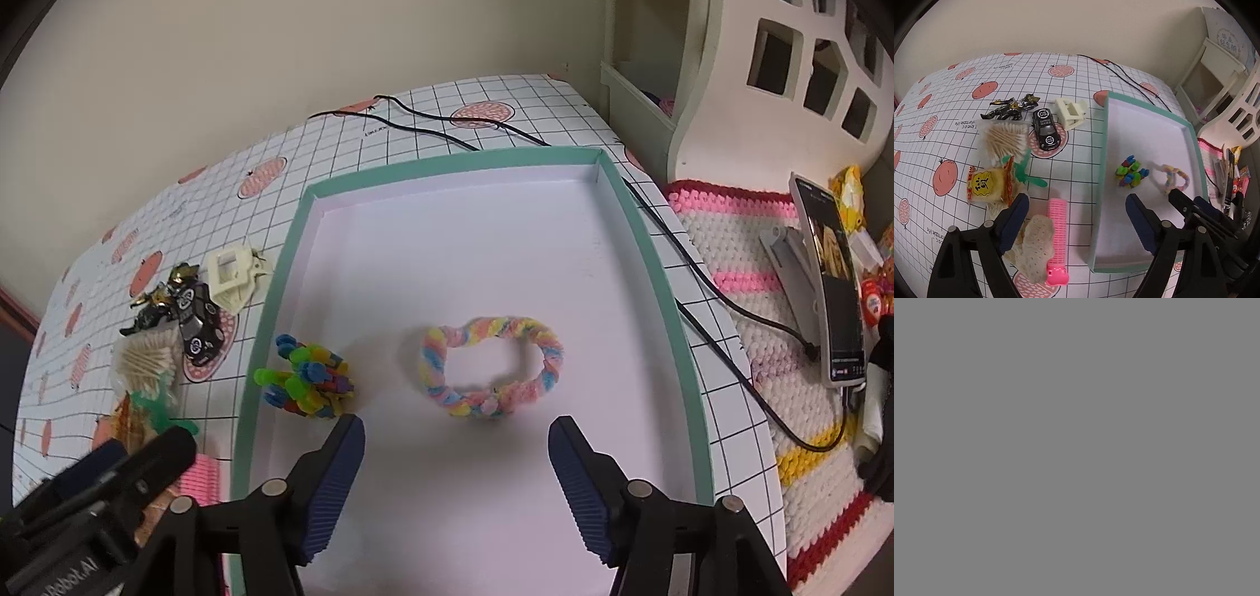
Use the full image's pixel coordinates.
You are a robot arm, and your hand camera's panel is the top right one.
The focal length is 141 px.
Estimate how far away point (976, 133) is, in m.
0.198
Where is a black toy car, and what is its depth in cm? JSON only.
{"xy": [1046, 129], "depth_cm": 19.2}
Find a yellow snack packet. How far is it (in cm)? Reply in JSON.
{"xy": [988, 185], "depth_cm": 12.3}
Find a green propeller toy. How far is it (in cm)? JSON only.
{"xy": [1025, 176], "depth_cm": 16.5}
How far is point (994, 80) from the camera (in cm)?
26.6
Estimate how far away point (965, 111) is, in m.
0.216
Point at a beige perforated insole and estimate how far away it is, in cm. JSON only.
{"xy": [1033, 250], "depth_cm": 9.1}
